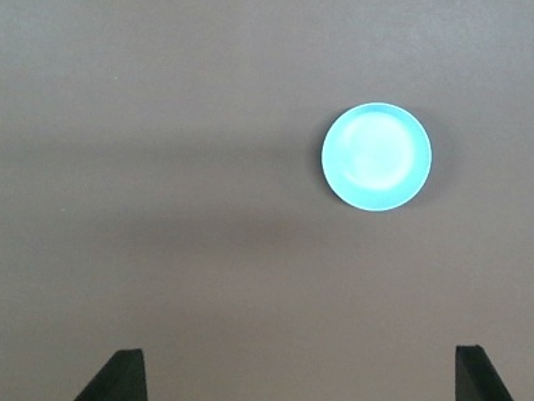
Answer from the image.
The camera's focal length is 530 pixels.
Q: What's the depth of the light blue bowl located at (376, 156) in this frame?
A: 0.621 m, roughly.
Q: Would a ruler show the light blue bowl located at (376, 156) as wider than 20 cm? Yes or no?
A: No
